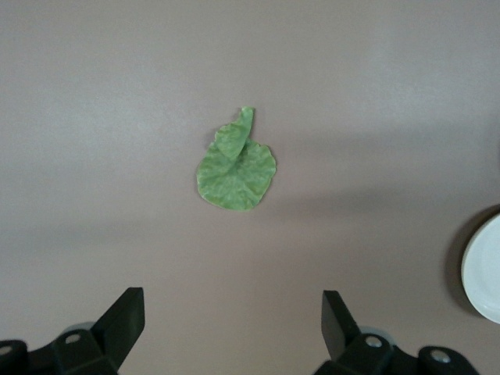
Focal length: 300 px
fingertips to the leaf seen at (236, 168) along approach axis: 10.9 inches
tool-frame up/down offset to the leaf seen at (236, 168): up: 2.8 inches
